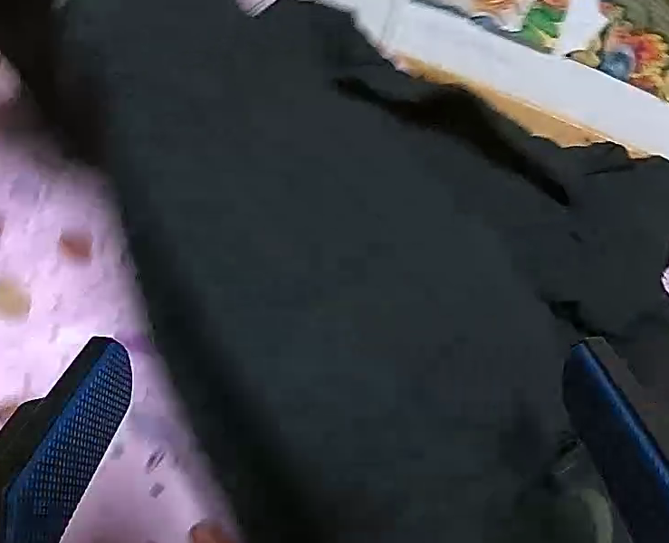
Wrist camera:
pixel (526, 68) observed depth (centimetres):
83.2
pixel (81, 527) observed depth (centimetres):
13.9
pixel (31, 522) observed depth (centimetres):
7.0
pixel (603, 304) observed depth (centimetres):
34.8
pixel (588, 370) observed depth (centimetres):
10.0
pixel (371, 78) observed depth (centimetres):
50.0
